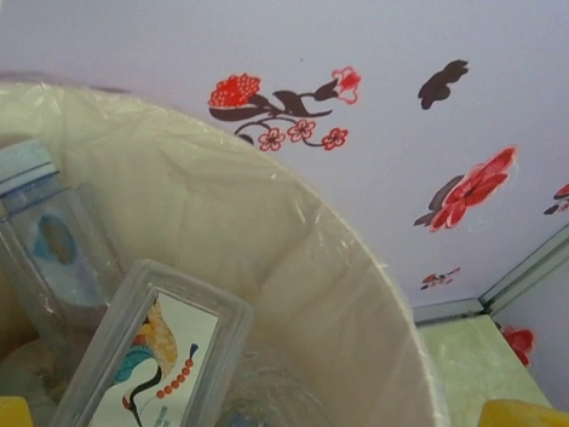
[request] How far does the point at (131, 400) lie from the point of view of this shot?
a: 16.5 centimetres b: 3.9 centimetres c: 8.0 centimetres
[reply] a
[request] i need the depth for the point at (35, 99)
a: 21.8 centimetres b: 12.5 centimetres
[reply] a
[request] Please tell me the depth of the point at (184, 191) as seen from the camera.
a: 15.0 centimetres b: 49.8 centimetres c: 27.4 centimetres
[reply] c
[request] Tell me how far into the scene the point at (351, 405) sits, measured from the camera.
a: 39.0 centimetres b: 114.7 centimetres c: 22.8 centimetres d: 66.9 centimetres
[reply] c
